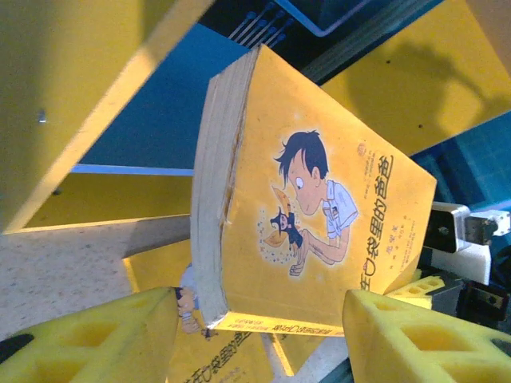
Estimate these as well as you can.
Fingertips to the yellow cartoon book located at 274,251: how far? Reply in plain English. The straight-line distance between the gripper tips and the yellow cartoon book located at 274,251 is 2.5 in.
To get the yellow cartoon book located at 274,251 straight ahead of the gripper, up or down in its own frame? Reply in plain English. To aim directly at the yellow cartoon book located at 274,251, the end effector must shift, in its own frame, down.
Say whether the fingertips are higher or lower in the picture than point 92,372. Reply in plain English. The fingertips are higher in the picture.
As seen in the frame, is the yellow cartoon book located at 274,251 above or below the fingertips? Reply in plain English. The yellow cartoon book located at 274,251 appears above the fingertips in the frame.
